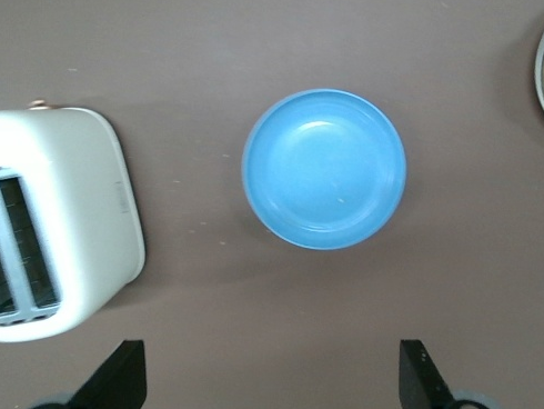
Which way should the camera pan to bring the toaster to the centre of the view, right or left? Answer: left
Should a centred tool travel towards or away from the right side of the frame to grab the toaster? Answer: away from
